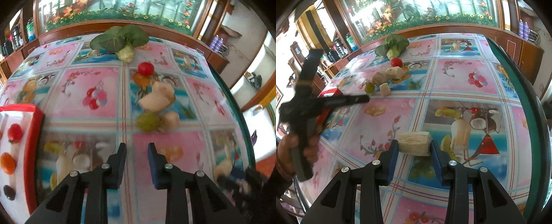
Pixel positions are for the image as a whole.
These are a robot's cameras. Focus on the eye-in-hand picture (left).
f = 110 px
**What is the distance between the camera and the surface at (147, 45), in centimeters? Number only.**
27.6

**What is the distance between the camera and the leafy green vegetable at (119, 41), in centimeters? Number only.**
18.2

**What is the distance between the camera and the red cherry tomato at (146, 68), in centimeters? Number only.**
18.7

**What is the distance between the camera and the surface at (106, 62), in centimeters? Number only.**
21.2

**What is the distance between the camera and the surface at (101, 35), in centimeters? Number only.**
18.6

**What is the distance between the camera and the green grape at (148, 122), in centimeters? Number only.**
12.3

